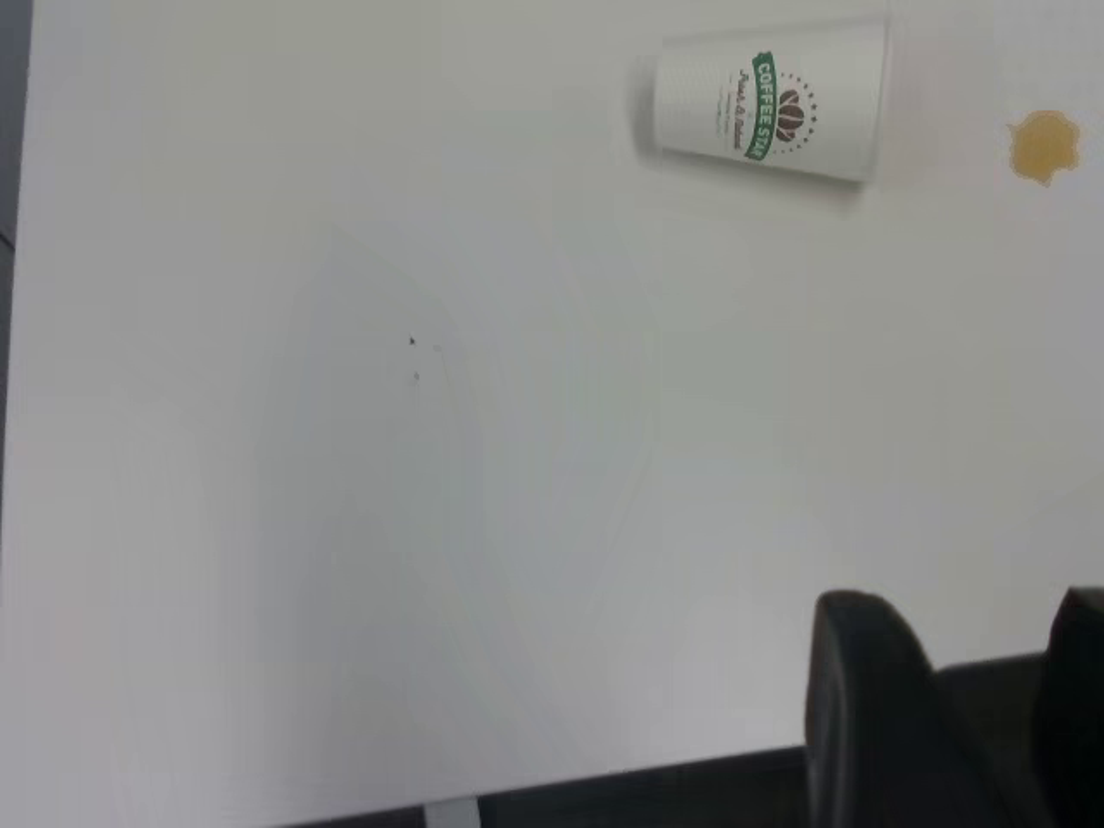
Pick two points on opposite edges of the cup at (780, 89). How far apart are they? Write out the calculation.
Actual size: about 11.7 cm
Edge pixels: (658, 76), (881, 100)
Apparent size = sqrt((881 - 658)^2 + (100 - 76)^2) = 224 px
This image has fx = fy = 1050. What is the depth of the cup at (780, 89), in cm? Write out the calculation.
Depth = focal length * actual size / apparent size = 1050 * 11.7 / 224 = 54.8 cm
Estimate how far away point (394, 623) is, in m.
0.507
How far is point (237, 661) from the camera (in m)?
0.502
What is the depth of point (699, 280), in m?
0.573
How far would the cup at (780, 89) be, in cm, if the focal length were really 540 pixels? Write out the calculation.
Depth = focal length * actual size / apparent size = 540 * 11.7 / 224 = 28.2 cm
